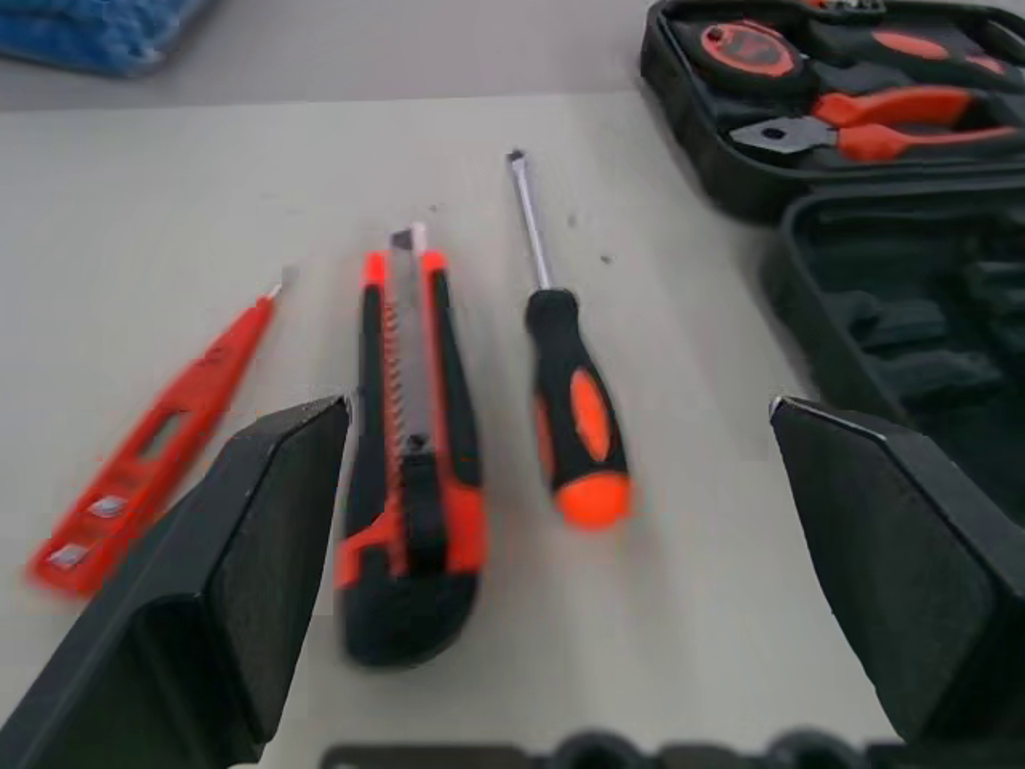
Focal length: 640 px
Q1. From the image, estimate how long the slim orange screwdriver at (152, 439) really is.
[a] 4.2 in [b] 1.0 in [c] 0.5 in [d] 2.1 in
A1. a

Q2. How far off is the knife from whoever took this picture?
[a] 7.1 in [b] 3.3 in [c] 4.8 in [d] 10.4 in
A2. a

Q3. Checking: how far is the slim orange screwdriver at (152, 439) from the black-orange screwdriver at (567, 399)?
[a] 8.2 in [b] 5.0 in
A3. b

